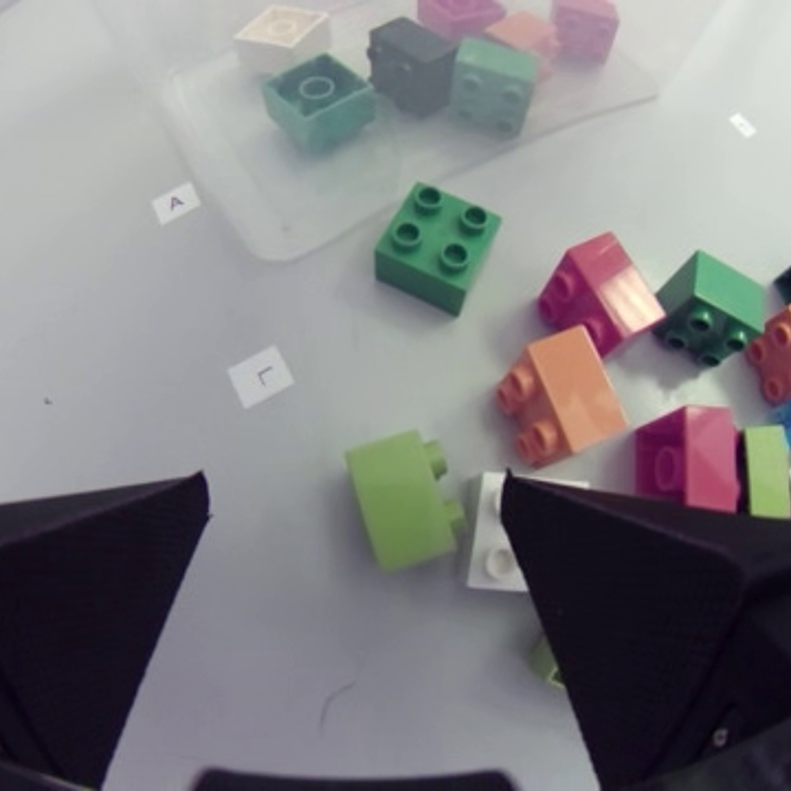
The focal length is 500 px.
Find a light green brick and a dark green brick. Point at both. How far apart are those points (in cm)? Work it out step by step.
Light green brick: at (407, 495), depth ≈ 11.4 cm
Dark green brick: at (438, 244), depth ≈ 15.1 cm
Gap across the image ≈ 6.9 cm
Depth gap = 15.1 − 11.4 = 3.7 cm
Straight-line distance = √(gap across the image² + depth gap²) = √(6.9² + 3.7²) = 7.8 cm
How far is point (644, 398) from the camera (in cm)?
14.9
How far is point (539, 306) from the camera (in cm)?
15.8
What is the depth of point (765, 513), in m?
0.103
